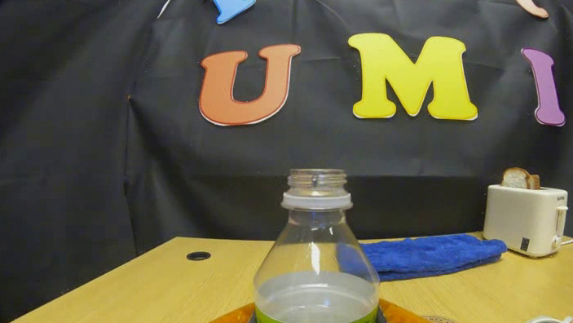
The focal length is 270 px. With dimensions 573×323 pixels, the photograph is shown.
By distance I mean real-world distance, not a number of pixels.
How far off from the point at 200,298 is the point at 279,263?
283 mm

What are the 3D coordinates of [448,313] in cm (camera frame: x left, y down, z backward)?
(-19.1, 19.9, -21.4)

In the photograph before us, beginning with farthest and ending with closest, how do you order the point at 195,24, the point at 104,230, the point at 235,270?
the point at 195,24
the point at 104,230
the point at 235,270

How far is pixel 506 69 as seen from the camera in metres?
0.54

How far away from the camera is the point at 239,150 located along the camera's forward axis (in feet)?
2.18

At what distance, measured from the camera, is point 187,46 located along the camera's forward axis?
0.75 m

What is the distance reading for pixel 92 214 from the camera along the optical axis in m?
0.56

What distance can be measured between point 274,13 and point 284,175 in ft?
1.96

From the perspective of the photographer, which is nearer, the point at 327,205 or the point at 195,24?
the point at 327,205

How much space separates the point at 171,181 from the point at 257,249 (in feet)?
1.12

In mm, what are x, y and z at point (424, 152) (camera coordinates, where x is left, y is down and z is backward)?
(-337, -34, -581)

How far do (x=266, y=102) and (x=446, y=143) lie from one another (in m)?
0.48

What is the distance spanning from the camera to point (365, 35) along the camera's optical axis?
2.095 ft

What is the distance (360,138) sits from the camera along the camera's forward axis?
0.61 metres

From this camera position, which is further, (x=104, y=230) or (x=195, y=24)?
(x=195, y=24)

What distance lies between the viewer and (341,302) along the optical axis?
89 millimetres

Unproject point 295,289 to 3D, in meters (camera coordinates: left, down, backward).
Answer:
(-0.003, 0.059, -0.094)

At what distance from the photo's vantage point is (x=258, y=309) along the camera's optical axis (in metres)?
0.10

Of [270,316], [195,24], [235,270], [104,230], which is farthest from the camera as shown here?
[195,24]

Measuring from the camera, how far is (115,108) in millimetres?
667

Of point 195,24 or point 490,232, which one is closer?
point 490,232

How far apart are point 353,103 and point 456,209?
41.0 cm

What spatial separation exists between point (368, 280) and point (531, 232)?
0.50 m
